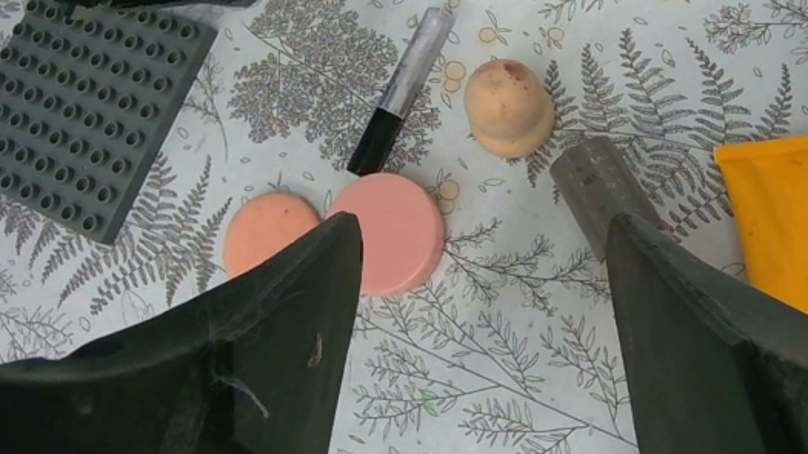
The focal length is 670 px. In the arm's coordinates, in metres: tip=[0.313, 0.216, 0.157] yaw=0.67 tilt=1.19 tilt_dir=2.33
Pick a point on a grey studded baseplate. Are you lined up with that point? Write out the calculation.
Grey studded baseplate: at (60, 133)
Spot straight below the gripper: (569, 288)
Offset right in the image ≈ -0.272 m
Offset up in the image ≈ 0.089 m
Image right, in the arm's axes = (cos(yaw), sin(yaw)) = (cos(0.67), sin(0.67)) = (0.784, 0.621)
Image up, in the arm's axes = (-sin(yaw), cos(yaw)) = (-0.621, 0.784)
Move = offset right × image right + offset up × image up = -0.272 × (0.784, 0.621) + 0.089 × (-0.621, 0.784) = (-0.269, -0.099) m
Goal = tip + move = (0.313, 0.216) + (-0.269, -0.099) = (0.044, 0.117) m
Distance to move = √((-0.269)² + (-0.099)²) = 0.287 m
Lined up (within 0.02 m)? 0.287 ≥ 0.02, so no
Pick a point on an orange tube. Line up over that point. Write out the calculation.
Orange tube: at (776, 171)
Spot straight below the gripper: (569, 288)
Offset right in the image ≈ 0.088 m
Offset up in the image ≈ 0.044 m
Image right, in the arm's axes = (cos(yaw), sin(yaw)) = (cos(0.67), sin(0.67)) = (0.784, 0.621)
Image up, in the arm's axes = (-sin(yaw), cos(yaw)) = (-0.621, 0.784)
Move = offset right × image right + offset up × image up = 0.088 × (0.784, 0.621) + 0.044 × (-0.621, 0.784) = (0.042, 0.089) m
Goal = tip + move = (0.313, 0.216) + (0.042, 0.089) = (0.355, 0.305) m
Distance to move = √(0.042² + 0.089²) = 0.098 m
Lined up before the move (within 0.02 m)? 0.098 ≥ 0.02, so no
